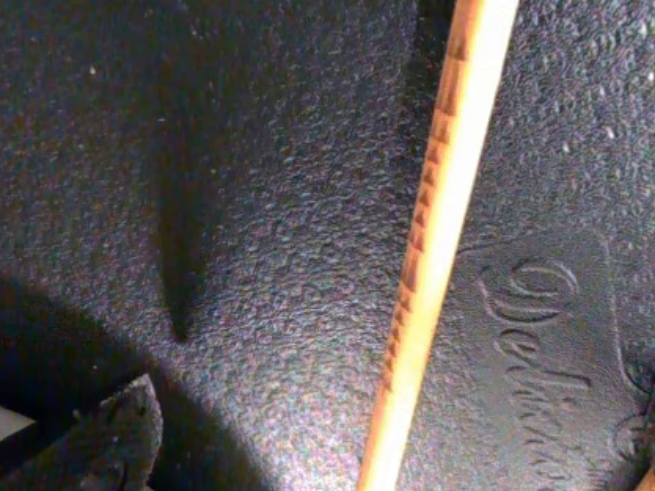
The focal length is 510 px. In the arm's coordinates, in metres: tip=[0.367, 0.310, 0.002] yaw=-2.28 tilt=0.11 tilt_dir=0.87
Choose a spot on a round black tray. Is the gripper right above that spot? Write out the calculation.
Round black tray: at (134, 121)
Spot straight below the gripper: (394, 401)
Error right in the picture ≈ -0.045 m
Error up in the picture ≈ 0.050 m
Picture right, in the arm's axes = (cos(yaw), sin(yaw)) = (cos(-2.28), sin(-2.28)) = (-0.651, -0.759)
Picture up, in the arm's axes = (-sin(yaw), cos(yaw)) = (0.759, -0.651)
Move = error right * picture right + error up * picture up = -0.045 * (-0.651, -0.759) + 0.050 * (0.759, -0.651) = (0.067, 0.002) m
New position = tip + move = (0.367, 0.310) + (0.067, 0.002) = (0.434, 0.312) m
Distance to move = sqrt(0.067^2 + 0.002^2) = 0.067 m
Lined up (within 0.02 m)? 0.067 >= 0.02, so no
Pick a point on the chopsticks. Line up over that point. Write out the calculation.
Chopsticks: at (439, 203)
Spot straight below the gripper: (394, 401)
Error right in the picture ≈ 0.006 m
Error up in the picture ≈ 0.041 m
Picture right, in the arm's axes = (cos(yaw), sin(yaw)) = (cos(-2.28), sin(-2.28)) = (-0.651, -0.759)
Picture up, in the arm's axes = (-sin(yaw), cos(yaw)) = (0.759, -0.651)
Move = error right * picture right + error up * picture up = 0.006 * (-0.651, -0.759) + 0.041 * (0.759, -0.651) = (0.027, -0.031) m
New position = tip + move = (0.367, 0.310) + (0.027, -0.031) = (0.394, 0.279) m
Distance to move = sqrt(0.027^2 + (-0.031)^2) = 0.041 m
Lined up before the move (within 0.02 m)? 0.041 >= 0.02, so no
